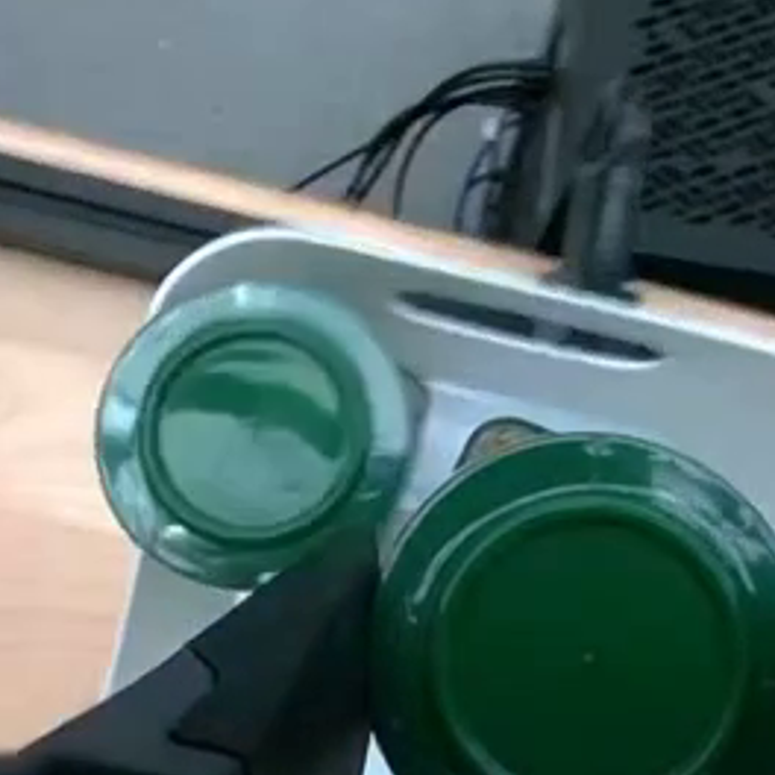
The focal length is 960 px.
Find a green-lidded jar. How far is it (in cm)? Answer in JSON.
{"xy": [256, 427], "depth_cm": 13.7}
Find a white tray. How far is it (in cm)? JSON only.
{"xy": [732, 397], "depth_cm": 19.9}
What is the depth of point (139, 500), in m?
0.13
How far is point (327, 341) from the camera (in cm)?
13.9
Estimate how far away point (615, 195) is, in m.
0.23
